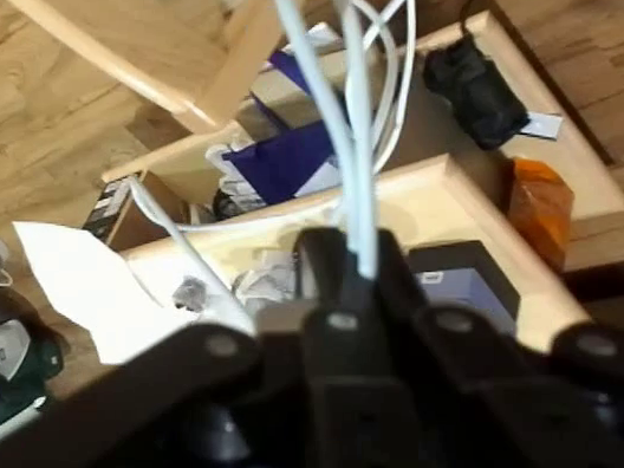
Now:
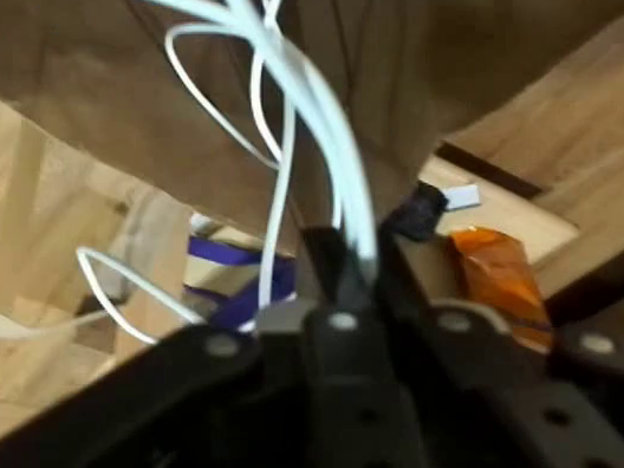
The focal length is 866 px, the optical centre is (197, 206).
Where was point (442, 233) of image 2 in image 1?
[507, 154]
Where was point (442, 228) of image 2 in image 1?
[509, 148]
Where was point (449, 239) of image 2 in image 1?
[511, 162]
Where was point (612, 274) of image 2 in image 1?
out of view
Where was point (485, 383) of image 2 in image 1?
on the gripper
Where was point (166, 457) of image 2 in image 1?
on the gripper
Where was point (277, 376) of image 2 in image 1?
on the gripper
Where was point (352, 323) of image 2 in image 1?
on the gripper
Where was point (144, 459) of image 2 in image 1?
on the gripper
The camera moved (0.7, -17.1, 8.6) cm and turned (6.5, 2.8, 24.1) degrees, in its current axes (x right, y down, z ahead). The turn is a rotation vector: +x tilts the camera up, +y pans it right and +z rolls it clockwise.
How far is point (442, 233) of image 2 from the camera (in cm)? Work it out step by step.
Same point in image 1: (507, 154)
Lens distortion: small
Corrected for the turn = (507, 154) rotated by (-6.5, -2.8, -24.1) degrees = (432, 139)
Parallax in y = 139 - 233 = -94 px
Pixels from centre = 139 - 206 = -67 px
Depth = (focal length * move down - pixels from centre * move ahead) / parallax = (866 * (-17.1) - (-67) * 8.6) / (-94) = (-14808.6 - (-576.2)) / (-94) = -14232.4 / (-94) = 151.4 cm
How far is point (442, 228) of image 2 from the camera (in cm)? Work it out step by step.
Same point in image 1: (509, 148)
Lens distortion: small
Corrected for the turn = (509, 148) rotated by (-6.5, -2.8, -24.1) degrees = (431, 133)
Parallax in y = 133 - 228 = -95 px
Pixels from centre = 133 - 206 = -73 px
Depth = (focal length * move down - pixels from centre * move ahead) / parallax = (866 * (-17.1) - (-73) * 8.6) / (-95) = (-14808.6 - (-627.8)) / (-95) = -14180.8 / (-95) = 149.3 cm
